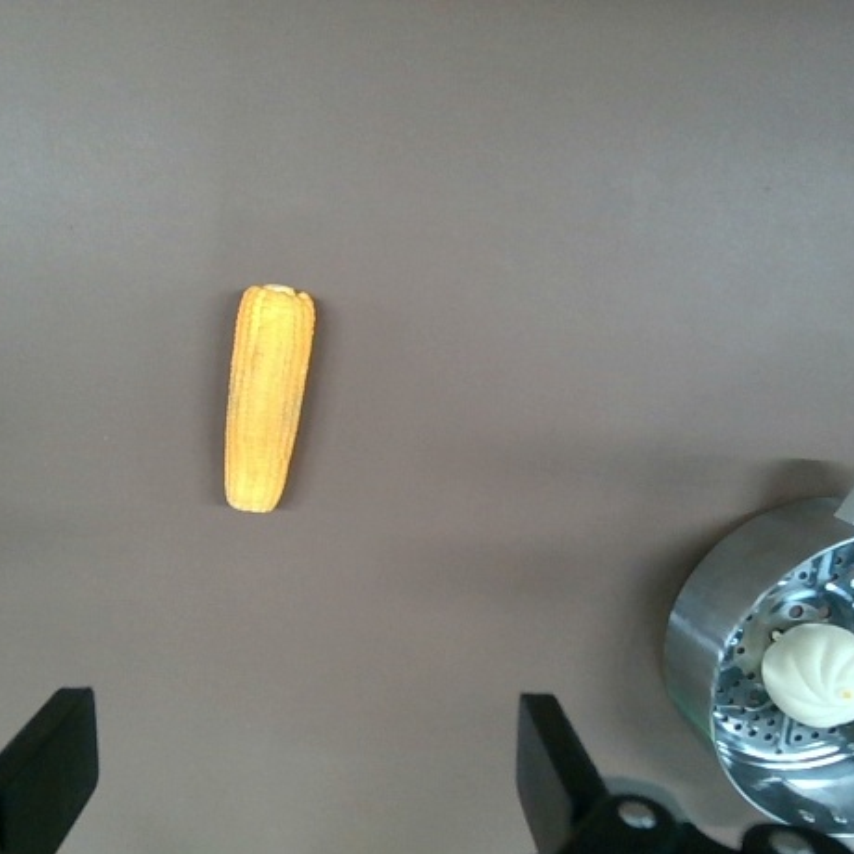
**Question:** Let me know the depth of the corn at (275, 316).
**Answer:** 46.1 cm

**Question:** Measure the corn at (275, 316) for me, longest side.
**Answer:** 15.3 cm

**Question:** Ignore everything else; how wide is the corn at (275, 316)?
**Answer:** 4.8 cm

